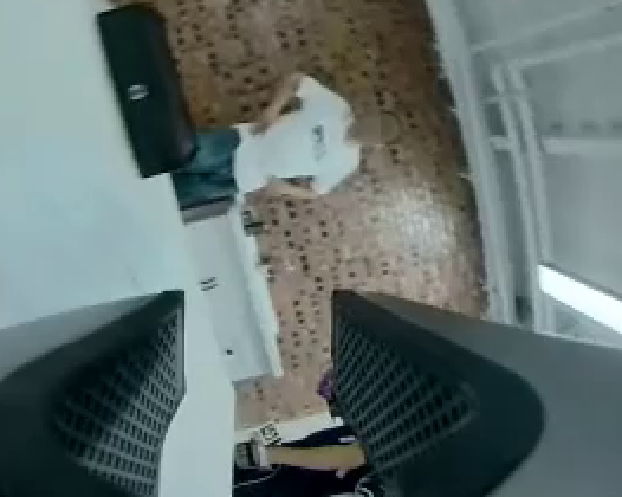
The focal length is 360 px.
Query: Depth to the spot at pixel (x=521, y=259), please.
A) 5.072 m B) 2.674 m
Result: B
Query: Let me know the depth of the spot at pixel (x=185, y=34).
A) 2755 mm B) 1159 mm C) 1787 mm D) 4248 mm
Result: C
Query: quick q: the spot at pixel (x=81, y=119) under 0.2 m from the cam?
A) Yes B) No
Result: B
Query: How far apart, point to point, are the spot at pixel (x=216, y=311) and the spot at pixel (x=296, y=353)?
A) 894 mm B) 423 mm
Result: A
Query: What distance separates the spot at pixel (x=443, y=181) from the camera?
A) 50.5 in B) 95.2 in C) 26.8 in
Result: B
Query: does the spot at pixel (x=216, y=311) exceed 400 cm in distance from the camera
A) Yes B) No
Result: B
